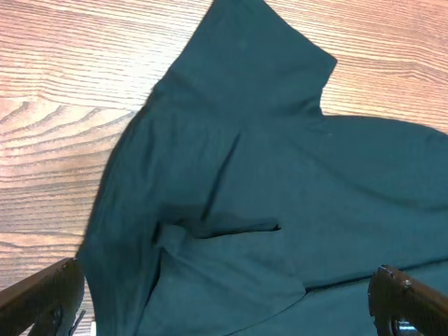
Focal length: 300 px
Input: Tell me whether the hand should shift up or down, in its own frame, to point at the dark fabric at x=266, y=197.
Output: Down.
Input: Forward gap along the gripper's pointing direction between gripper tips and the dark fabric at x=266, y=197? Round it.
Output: Approx. 22 cm.
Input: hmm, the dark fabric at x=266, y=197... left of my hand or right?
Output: Right.
